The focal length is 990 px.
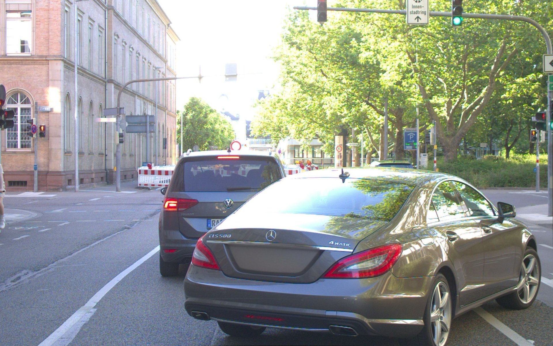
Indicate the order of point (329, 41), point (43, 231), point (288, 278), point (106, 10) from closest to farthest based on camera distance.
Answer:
point (288, 278), point (43, 231), point (106, 10), point (329, 41)

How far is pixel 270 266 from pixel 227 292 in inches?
16.2

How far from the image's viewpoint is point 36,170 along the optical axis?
44.4 metres

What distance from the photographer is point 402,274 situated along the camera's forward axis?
6.67m

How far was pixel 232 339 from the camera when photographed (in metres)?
8.04

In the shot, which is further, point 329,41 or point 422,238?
point 329,41

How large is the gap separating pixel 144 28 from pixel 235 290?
6184cm

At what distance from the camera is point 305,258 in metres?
6.83

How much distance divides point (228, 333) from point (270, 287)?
1230 mm

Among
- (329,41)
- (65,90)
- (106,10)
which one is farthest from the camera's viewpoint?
(329,41)

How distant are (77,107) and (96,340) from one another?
1554 inches

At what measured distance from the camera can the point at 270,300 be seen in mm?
6813

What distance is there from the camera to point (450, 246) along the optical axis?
7178 millimetres

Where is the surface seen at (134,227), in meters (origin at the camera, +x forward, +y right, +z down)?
(22.27, -3.16, 1.29)

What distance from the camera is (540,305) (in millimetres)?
10311

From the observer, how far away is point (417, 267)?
6953 mm

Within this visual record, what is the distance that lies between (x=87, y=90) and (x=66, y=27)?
295 centimetres

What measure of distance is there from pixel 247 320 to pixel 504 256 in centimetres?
282

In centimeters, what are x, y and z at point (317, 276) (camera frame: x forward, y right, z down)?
(670, 29, 72)

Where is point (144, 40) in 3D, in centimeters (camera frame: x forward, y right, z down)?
(6700, -884, -869)

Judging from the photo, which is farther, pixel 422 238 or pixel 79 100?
pixel 79 100

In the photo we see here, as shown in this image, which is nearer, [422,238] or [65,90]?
[422,238]

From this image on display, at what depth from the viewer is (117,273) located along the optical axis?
1308 centimetres
